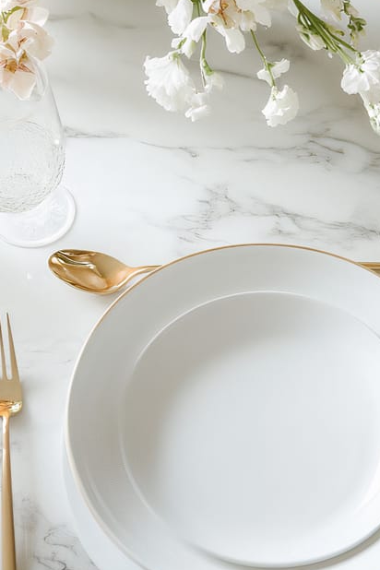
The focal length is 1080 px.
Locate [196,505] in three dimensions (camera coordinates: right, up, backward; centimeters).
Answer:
(1, -14, -75)

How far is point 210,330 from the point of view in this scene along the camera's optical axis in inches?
32.2

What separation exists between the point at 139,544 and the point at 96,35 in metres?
0.48

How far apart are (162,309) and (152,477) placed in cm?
13

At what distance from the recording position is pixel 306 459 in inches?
30.2

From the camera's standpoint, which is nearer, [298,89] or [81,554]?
[81,554]

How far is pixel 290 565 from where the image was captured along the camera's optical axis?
0.71 m

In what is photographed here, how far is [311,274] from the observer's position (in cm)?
83

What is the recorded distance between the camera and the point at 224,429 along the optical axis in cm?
78

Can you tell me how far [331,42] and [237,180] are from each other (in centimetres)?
16

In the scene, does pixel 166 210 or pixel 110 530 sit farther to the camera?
pixel 166 210

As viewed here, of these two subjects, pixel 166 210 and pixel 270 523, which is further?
pixel 166 210

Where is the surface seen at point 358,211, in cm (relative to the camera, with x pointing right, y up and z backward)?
(14, 6, -89)

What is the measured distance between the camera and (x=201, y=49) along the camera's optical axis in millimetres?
810

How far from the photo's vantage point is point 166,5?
2.64ft

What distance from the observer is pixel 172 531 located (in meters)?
0.73

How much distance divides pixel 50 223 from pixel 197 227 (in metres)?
0.12

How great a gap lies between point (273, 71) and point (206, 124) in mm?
99

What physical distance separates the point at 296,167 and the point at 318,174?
0.02 m

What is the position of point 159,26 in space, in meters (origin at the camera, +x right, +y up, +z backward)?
(-0.03, 0.24, -1.00)

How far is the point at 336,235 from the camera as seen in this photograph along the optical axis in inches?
34.6
